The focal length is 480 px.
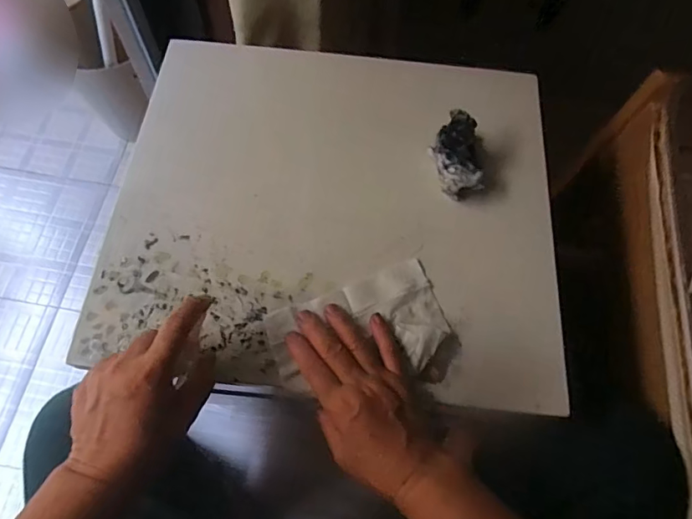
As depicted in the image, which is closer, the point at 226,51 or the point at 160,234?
the point at 160,234

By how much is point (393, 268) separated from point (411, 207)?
76 mm

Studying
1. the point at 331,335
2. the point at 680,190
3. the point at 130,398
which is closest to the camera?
the point at 130,398

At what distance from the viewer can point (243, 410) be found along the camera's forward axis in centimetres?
86.2

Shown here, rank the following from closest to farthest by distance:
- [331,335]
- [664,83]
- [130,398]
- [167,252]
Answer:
[130,398] < [331,335] < [167,252] < [664,83]

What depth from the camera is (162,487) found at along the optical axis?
363 millimetres

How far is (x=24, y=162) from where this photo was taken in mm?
1113

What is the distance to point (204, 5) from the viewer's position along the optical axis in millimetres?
656

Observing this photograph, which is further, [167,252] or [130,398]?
[167,252]

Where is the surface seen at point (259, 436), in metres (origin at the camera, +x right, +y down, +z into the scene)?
(-0.153, 0.311, 0.852)

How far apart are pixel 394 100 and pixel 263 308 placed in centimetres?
29.8

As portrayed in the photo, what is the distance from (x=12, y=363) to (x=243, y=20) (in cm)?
84.0

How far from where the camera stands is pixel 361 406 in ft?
1.247

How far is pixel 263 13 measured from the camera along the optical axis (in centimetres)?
58.1

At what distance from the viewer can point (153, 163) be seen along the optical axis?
48.5 cm

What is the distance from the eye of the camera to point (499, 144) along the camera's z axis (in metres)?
0.531

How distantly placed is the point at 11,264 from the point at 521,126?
1.062 metres

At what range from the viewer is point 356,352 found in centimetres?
41.4

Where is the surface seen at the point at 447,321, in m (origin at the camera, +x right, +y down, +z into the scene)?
(0.093, 0.058, 0.451)

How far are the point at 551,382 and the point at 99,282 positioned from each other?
42.2 cm

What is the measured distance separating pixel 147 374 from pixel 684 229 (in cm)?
52.9

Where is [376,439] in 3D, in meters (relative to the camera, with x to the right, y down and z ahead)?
(0.022, 0.136, 0.370)

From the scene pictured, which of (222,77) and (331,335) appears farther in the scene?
(222,77)
